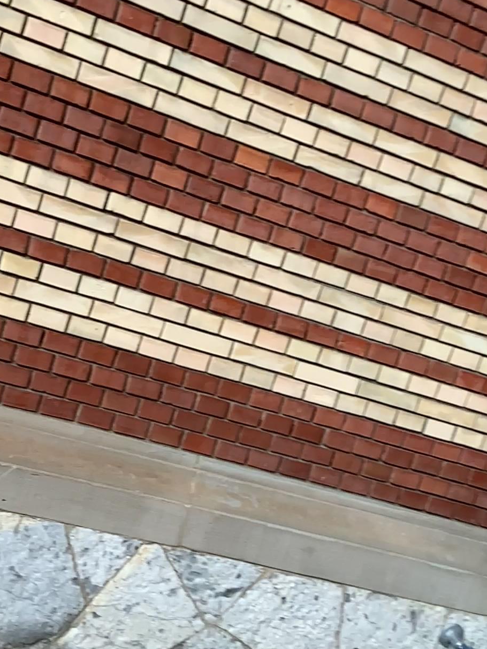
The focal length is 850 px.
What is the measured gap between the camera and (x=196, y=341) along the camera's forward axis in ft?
9.59

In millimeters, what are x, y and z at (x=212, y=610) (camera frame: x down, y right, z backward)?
(1015, -111, -3008)

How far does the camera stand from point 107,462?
2.87 meters

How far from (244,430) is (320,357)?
0.38 metres

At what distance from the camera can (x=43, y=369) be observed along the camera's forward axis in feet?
9.25

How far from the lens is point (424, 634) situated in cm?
325

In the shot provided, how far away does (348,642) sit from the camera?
3.17 meters

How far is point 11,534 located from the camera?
2.78 metres

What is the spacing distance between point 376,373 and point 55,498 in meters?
1.21

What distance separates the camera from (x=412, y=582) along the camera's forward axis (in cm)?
319

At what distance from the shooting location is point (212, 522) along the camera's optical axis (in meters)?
2.96

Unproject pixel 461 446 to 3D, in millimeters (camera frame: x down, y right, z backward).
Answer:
(466, 833, -3238)

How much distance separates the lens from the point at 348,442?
3137 millimetres

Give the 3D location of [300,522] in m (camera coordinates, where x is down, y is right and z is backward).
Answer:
(0.72, 0.21, -3.07)
